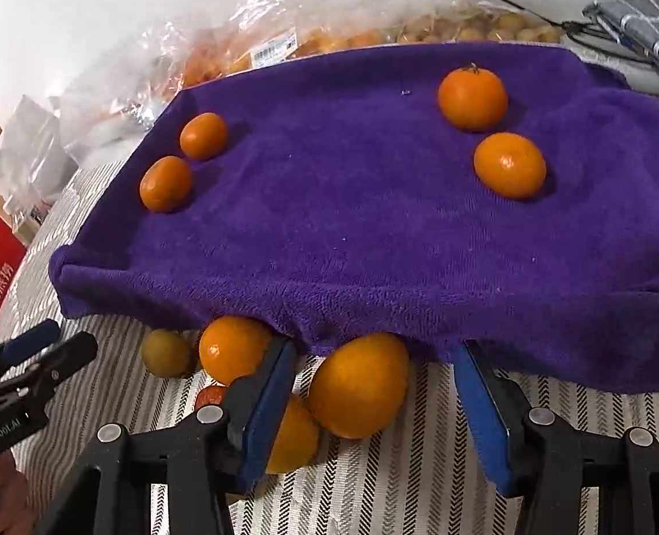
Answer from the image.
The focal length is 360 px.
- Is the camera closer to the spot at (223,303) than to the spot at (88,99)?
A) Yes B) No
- A)
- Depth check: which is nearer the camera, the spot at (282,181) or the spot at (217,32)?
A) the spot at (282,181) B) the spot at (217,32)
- A)
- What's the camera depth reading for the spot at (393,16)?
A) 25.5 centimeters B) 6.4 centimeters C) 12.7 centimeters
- A)
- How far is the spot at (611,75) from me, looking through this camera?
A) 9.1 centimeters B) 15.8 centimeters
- B)
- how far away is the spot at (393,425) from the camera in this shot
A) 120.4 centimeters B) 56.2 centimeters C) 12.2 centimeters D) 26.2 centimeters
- C)
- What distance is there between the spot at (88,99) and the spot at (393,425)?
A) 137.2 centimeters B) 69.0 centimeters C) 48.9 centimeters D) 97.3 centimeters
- C)
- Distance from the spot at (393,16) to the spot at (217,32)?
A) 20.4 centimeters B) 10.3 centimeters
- A)
